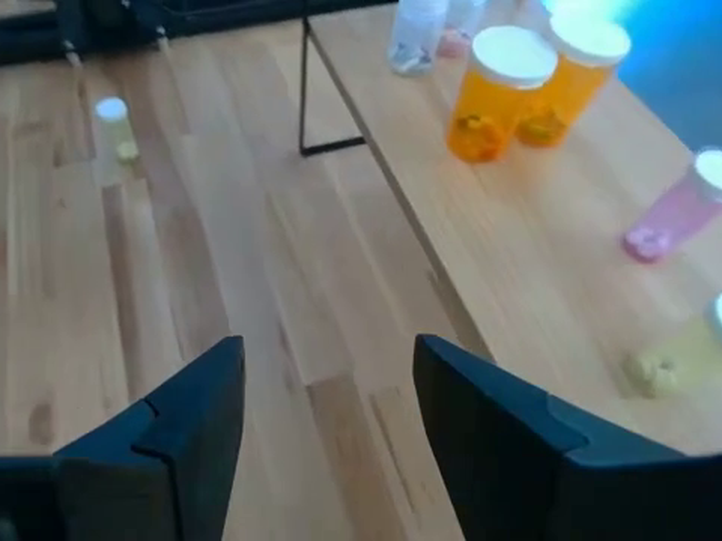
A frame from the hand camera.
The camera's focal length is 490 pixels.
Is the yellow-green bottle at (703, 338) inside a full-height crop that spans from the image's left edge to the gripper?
no
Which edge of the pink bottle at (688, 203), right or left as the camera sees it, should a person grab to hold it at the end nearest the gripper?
left
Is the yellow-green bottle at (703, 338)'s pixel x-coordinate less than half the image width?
no
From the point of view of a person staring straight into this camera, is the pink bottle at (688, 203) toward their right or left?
left
